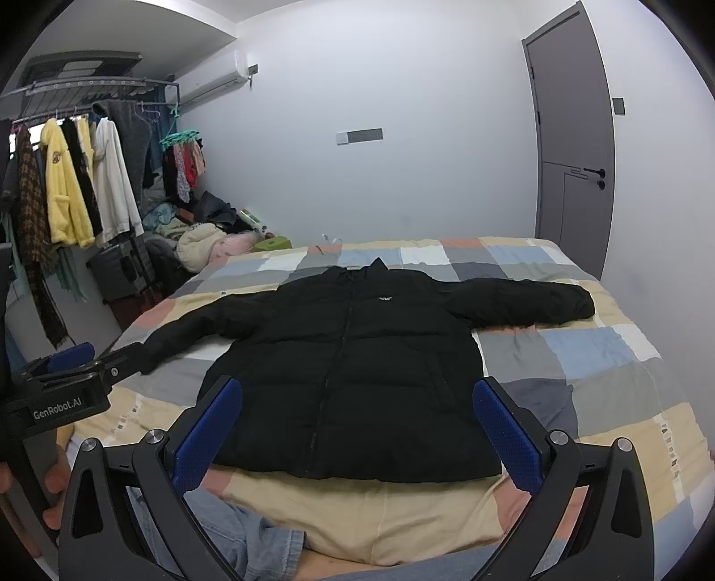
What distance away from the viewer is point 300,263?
112.3 cm

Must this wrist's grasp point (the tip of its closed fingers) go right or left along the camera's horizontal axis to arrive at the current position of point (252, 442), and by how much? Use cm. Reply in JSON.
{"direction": "left", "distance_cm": 16.1}

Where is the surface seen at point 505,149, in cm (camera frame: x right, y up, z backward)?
(113.0, 111.8, -161.4)

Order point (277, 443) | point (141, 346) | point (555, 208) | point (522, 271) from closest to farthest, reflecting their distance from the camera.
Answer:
1. point (141, 346)
2. point (277, 443)
3. point (522, 271)
4. point (555, 208)

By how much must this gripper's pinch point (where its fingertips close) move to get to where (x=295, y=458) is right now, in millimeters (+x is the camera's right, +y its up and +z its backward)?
(-87, -197, -214)

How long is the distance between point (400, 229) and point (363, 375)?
5.822 ft

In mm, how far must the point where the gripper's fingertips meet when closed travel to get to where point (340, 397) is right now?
328

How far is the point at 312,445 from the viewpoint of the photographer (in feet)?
1.181

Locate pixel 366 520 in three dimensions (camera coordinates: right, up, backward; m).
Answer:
(0.017, -0.308, -0.287)

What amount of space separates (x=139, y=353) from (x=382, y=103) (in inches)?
82.05

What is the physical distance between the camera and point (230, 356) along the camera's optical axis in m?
0.603

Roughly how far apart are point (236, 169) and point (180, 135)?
597mm

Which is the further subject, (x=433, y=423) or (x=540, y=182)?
(x=540, y=182)

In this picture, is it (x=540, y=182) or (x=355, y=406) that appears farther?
(x=540, y=182)

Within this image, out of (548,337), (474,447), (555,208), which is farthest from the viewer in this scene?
(555,208)

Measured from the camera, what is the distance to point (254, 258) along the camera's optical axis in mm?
1268

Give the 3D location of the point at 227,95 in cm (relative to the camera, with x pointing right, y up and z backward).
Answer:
(-105.7, 168.7, -164.0)

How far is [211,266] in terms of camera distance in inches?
50.65

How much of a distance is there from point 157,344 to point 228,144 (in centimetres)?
195.5

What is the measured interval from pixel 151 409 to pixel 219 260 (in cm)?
100.7

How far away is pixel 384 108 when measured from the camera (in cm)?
162.9

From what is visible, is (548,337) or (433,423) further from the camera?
(548,337)

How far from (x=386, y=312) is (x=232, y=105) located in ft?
7.220

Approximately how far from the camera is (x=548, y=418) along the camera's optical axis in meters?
0.362

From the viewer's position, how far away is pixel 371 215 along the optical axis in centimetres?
205.9

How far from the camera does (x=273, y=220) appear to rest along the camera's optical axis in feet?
7.124

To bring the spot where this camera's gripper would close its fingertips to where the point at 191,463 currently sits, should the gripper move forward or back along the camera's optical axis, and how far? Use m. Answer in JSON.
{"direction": "back", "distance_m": 0.061}
